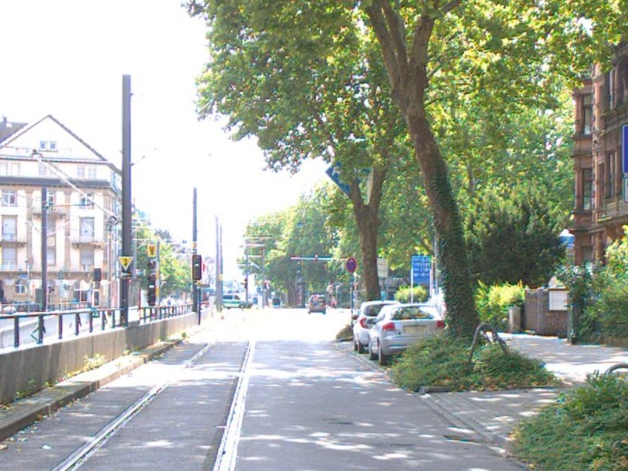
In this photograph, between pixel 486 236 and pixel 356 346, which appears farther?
pixel 486 236

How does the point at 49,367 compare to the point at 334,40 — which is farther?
the point at 334,40

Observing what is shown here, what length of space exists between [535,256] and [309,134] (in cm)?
1311

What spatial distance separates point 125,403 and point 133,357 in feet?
37.2

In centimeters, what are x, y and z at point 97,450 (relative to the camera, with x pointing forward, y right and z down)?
(1315, -227, 214)

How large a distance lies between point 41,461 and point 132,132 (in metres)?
21.8

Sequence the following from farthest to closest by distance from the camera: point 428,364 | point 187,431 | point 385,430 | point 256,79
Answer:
point 256,79 → point 428,364 → point 385,430 → point 187,431

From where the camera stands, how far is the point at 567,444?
11.9 m

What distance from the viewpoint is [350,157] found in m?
45.2

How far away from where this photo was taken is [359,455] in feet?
42.2

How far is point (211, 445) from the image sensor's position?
529 inches

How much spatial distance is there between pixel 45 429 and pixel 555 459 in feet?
20.7

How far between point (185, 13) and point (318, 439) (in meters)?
15.7

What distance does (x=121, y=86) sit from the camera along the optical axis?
33.2m

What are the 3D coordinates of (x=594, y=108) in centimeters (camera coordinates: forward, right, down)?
(6137, 1345, -579)

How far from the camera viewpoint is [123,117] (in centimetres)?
3333

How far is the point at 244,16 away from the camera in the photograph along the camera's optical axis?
2654 cm

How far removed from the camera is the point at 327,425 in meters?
15.8

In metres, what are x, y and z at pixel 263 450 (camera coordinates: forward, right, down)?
(12.93, -0.52, 2.10)

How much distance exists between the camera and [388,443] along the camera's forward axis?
14.0m

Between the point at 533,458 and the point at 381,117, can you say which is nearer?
the point at 533,458

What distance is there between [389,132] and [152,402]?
27.8 metres

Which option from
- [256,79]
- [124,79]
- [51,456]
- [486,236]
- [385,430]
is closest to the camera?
[51,456]
